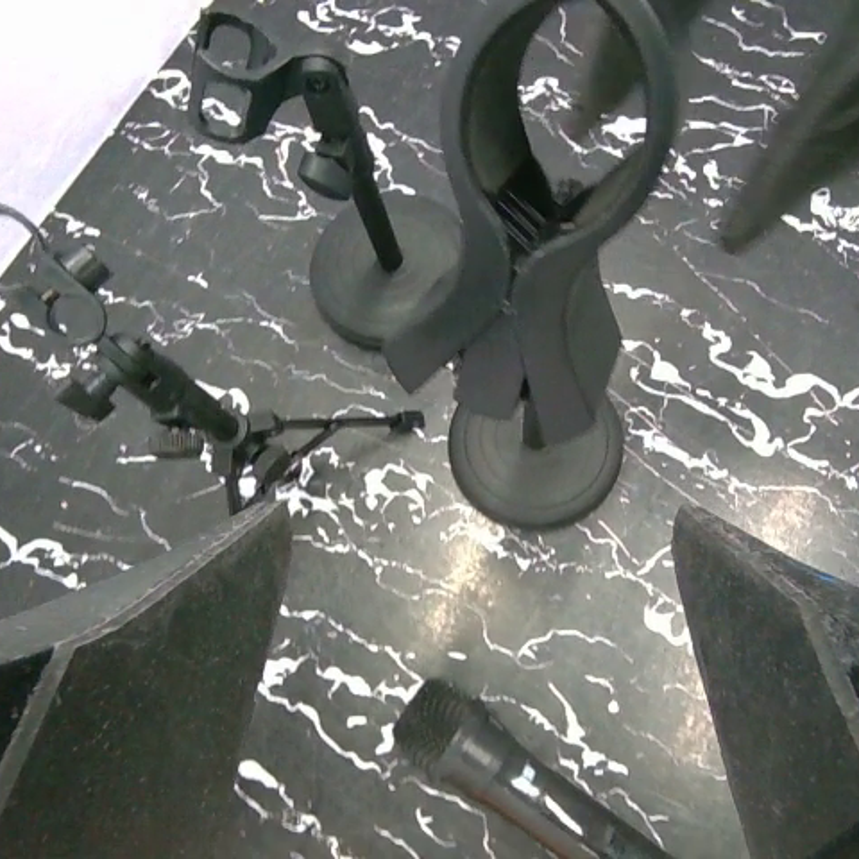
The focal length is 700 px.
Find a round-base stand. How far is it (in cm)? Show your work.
Pixel: (528, 487)
Endpoints: (452, 469), (622, 461)
Span in pixels = sqrt((622 - 452)^2 + (469 - 461)^2) = 170 px
Physical span: about 10.6 cm
Depth = focal length * physical span / span in pixels = 700 * 10.6 / 170 = 43.6 cm
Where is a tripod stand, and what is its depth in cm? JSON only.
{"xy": [194, 421], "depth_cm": 30.6}
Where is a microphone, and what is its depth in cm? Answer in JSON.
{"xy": [450, 734], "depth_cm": 36.1}
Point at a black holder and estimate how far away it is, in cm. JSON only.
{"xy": [369, 281], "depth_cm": 46.3}
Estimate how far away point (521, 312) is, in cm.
15.7
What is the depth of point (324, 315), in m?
0.47
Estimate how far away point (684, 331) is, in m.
0.47
